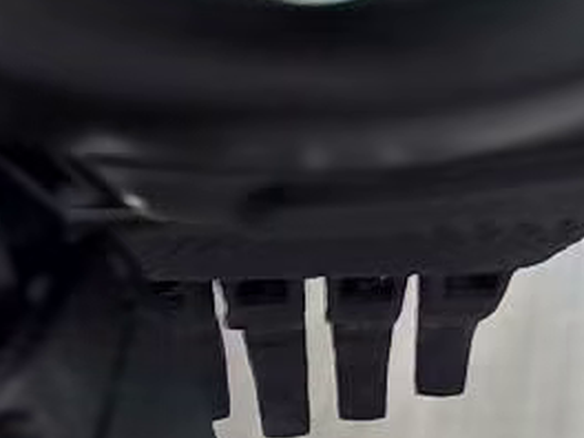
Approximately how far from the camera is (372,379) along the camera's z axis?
0.152 metres

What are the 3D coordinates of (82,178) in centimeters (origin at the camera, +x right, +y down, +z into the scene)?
(-1.8, -0.3, 6.1)

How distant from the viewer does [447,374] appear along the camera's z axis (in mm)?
152

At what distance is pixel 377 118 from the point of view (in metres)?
0.056

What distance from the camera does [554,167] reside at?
0.204ft

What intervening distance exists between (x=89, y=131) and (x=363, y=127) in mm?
22

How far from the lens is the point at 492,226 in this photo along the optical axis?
7.4cm

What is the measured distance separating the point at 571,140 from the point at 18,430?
54mm

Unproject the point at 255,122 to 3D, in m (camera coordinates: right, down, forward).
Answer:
(-0.003, -0.008, 0.056)

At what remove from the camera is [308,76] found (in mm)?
53

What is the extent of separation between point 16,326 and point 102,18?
2.7 centimetres

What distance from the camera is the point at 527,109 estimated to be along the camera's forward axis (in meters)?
0.056

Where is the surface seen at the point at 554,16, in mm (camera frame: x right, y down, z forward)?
(19, -15, 50)

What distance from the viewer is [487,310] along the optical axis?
0.131 m

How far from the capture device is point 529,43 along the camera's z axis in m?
0.052
